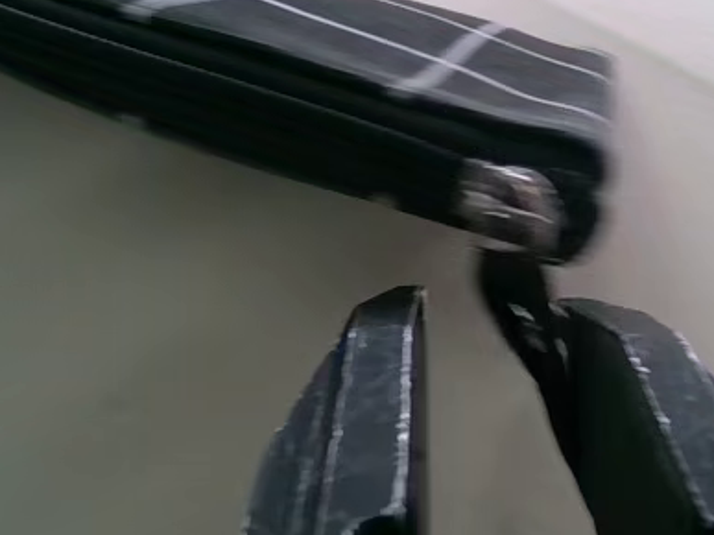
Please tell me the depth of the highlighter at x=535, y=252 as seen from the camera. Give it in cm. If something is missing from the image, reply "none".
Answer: none
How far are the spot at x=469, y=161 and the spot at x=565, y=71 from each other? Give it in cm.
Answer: 4.9 centimetres.
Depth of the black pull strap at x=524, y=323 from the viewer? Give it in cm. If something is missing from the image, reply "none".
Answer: 9.4 centimetres.
